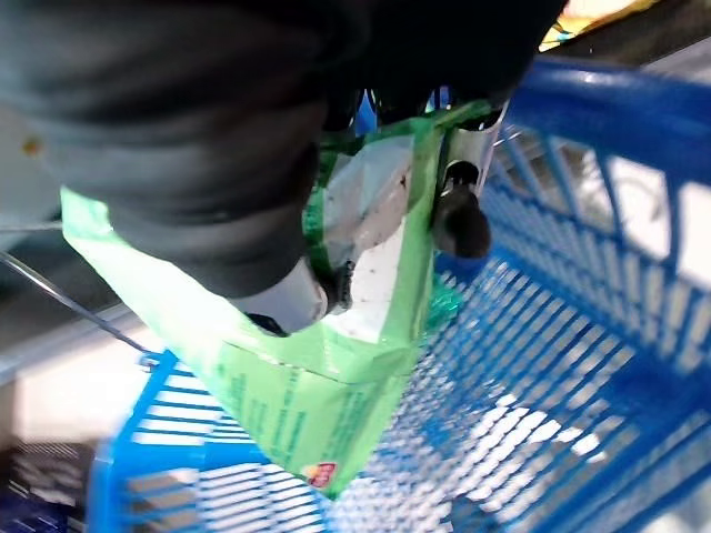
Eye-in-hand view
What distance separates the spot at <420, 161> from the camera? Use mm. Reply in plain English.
It's about 96 mm away.

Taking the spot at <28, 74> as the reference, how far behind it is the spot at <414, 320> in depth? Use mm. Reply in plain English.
I'd say 75 mm.

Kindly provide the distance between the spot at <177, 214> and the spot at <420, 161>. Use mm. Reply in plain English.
Roughly 65 mm.

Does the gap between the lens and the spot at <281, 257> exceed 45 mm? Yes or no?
Yes.

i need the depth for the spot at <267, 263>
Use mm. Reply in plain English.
72 mm from the camera.

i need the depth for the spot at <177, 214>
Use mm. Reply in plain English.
59 mm from the camera.

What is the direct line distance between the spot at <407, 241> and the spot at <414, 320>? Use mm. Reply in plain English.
Somewhere around 28 mm.

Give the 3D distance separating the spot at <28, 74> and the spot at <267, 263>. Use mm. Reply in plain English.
It comes to 43 mm.

